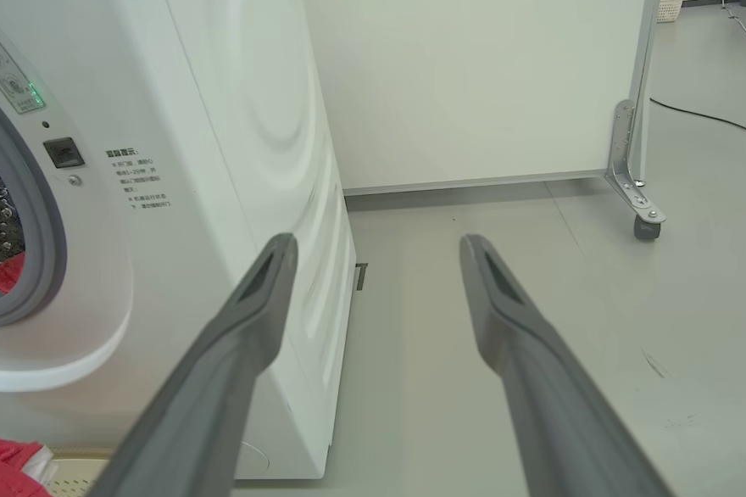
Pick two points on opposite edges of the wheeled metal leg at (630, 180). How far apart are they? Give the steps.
Physical span ~ 26.0 cm
Endpoints: (614, 119), (646, 239)
Span in the image = sqrt((646 - 614)**2 + (239 - 119)**2) = 124 px
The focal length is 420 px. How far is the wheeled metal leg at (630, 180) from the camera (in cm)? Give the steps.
Distance from the camera = focal length * physical span / span in the image = 420 * 26.0 / 124 = 88.1 cm
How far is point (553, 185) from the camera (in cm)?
106.5
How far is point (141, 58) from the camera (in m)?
0.240
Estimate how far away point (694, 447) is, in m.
0.503
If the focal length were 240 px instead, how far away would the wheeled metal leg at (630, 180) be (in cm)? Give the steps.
Distance from the camera = focal length * physical span / span in the image = 240 * 26.0 / 124 = 50.3 cm
